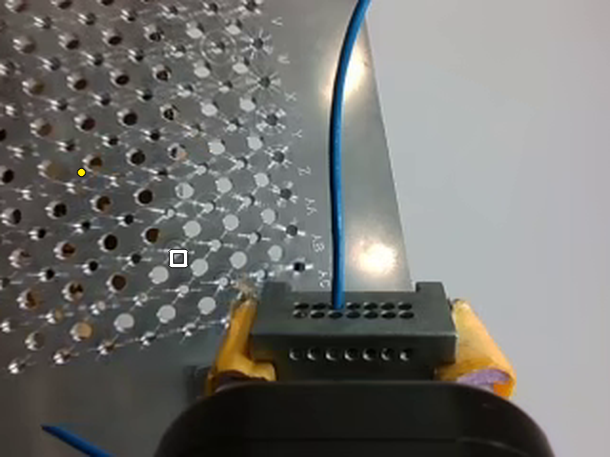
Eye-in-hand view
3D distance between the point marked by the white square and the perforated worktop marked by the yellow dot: 6.2 centimeters
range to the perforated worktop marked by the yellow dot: 29.0 centimeters
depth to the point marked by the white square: 29.6 centimeters
